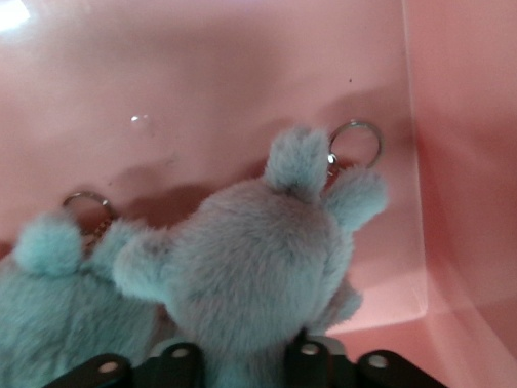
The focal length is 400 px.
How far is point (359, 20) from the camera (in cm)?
14.8
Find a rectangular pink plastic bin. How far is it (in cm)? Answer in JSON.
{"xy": [132, 64], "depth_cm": 15.6}
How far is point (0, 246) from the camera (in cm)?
20.1
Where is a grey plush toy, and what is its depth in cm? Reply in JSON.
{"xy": [249, 272], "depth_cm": 12.5}
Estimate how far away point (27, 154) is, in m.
0.175
